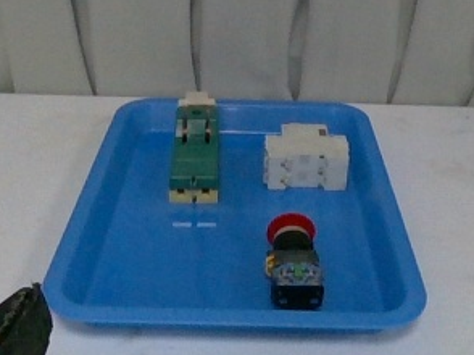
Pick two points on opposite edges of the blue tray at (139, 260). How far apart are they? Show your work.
Physical span: about 26.0 cm
Edges: (73, 211), (400, 218)
Span in pixels = sqrt((400 - 73)^2 + (218 - 211)^2) = 327 px
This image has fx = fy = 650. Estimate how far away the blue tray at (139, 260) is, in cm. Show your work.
Depth = focal length * physical span / span in pixels = 650 * 26.0 / 327 = 51.7 cm
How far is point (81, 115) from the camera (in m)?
0.737
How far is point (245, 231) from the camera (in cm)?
54.8
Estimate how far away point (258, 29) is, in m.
0.699
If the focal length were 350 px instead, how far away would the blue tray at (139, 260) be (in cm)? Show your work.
Depth = focal length * physical span / span in pixels = 350 * 26.0 / 327 = 27.8 cm
